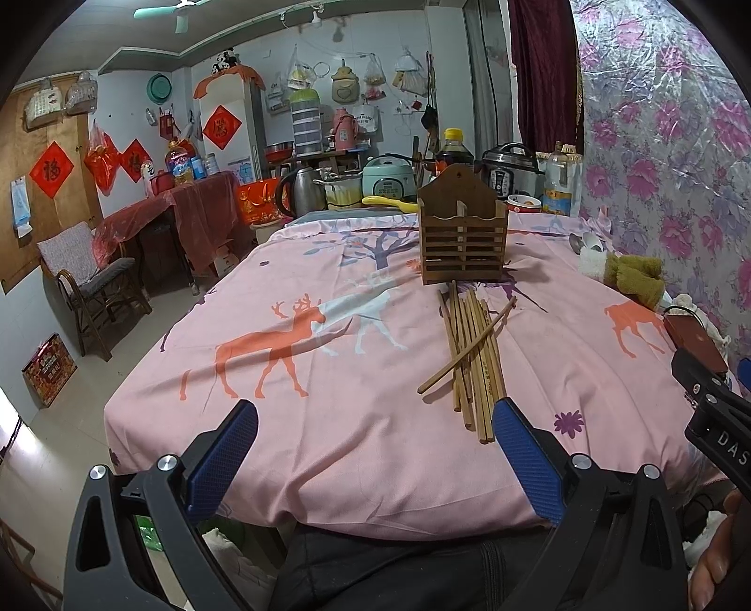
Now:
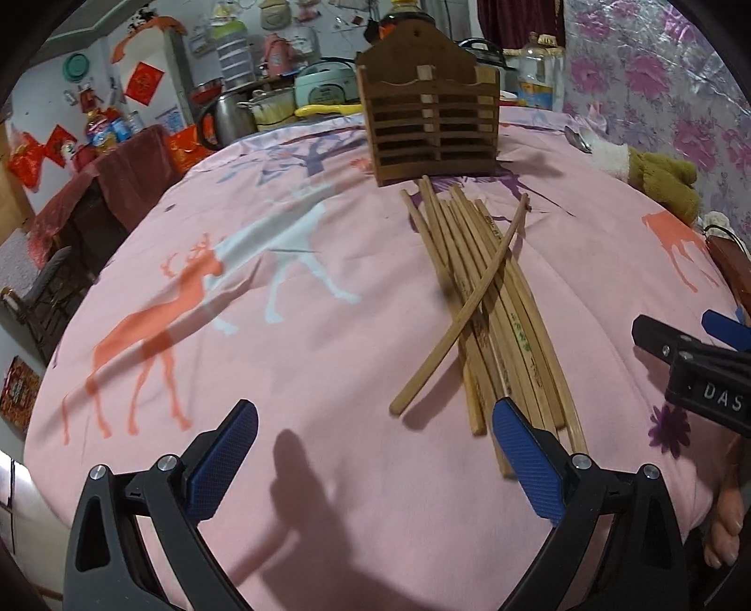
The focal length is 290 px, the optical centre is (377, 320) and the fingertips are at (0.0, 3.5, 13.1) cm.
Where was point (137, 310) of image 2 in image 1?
[258, 331]
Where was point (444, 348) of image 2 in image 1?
[445, 371]
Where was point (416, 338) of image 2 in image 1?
[433, 368]
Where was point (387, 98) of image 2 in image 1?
[435, 227]
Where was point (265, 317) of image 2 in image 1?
[355, 350]
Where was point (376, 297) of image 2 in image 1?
[416, 349]
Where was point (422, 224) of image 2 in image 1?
[446, 313]
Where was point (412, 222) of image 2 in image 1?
[440, 311]
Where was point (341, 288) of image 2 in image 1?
[397, 342]
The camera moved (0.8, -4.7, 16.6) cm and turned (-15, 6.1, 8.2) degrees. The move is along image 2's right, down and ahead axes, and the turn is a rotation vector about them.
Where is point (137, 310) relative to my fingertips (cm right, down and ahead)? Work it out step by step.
Match in image 1: (258, 331)
Lens distortion: too large to triangulate
Estimated depth ≈ 20.0 cm
Right of the camera ≈ -22.2 cm
Down from the camera ≈ -0.9 cm
Offset = (right, down, depth) − fingertips = (-22.2, -0.9, 20.0) − (0.0, 3.5, 13.1) = (-22.2, -4.4, 6.9) cm
Between the fingers? no
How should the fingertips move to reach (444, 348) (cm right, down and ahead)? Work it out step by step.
Match in image 1: (445, 371)
Lens distortion: small
Corrected for the turn = (445, 371) rotated by (15, -6.1, -8.2) degrees = (414, 287)
Shift in y = 287 − 348 = -61 px
Pixels from centre = 287 − 320 = -33 px
Depth = (focal length × move down − pixels from centre × move ahead) ÷ shift = (290 × (-4.7) − (-33) × 16.6) ÷ (-61) = (-1363 − (-547.8)) ÷ (-61) = -815.2 ÷ (-61) = 13.4 cm
Right of the camera = (x − centre x) × depth ÷ focal length = (444 − 377) × 13.4 ÷ 290 = 3.1 cm
Down from the camera = (y − centre y) × depth ÷ focal length = (348 − 320) × 13.4 ÷ 290 = 1.3 cm
Offset = (right, down, depth) − fingertips = (3.1, 1.3, 13.4) − (0.0, 3.5, 13.1) = (3.1, -2.2, 0.3) cm
Between the fingers? no
